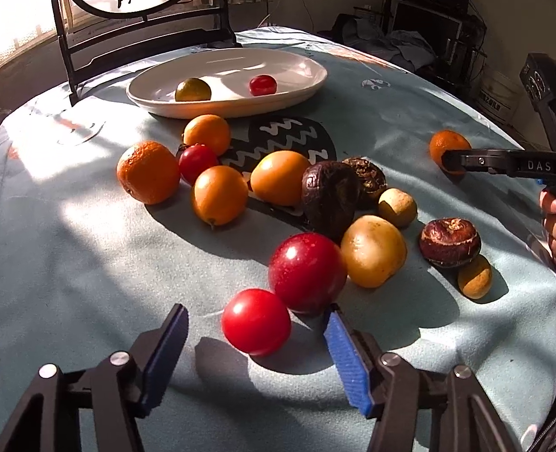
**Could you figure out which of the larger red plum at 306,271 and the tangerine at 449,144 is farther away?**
the tangerine

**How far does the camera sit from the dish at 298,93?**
approximately 9.2 inches

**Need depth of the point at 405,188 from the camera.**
approximately 8.1 inches

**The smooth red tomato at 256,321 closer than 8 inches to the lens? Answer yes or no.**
yes

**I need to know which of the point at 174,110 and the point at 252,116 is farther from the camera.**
the point at 252,116

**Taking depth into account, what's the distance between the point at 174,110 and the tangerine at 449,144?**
approximately 10.1 inches

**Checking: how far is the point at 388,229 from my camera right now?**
approximately 5.1 inches

